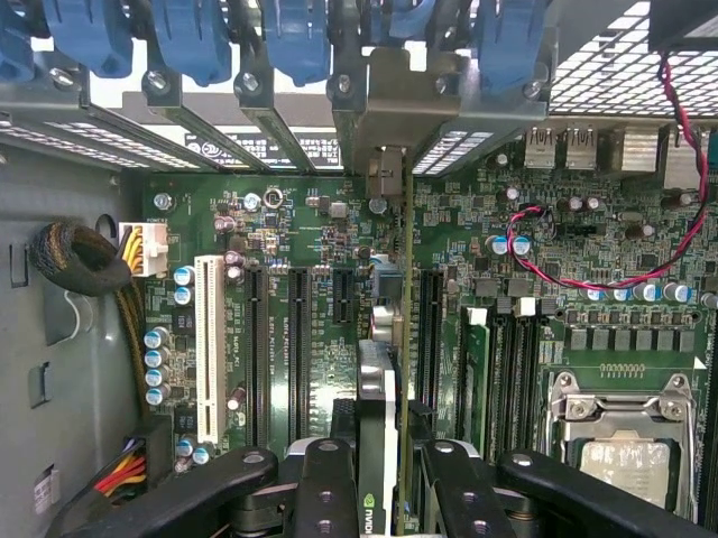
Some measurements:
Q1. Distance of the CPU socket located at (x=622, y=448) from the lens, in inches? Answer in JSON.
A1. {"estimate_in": 8.3}

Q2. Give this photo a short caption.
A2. Gripper holding a card inside a computer

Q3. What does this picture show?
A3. A black gripper holds an upright expansion card over a green motherboard inside an open metal computer case.

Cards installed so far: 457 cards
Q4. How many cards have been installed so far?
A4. So far, 457 cards have been installed.

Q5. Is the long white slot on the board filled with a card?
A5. No, the long white slot is empty.

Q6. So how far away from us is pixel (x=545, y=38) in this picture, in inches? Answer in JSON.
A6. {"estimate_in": 3.7}

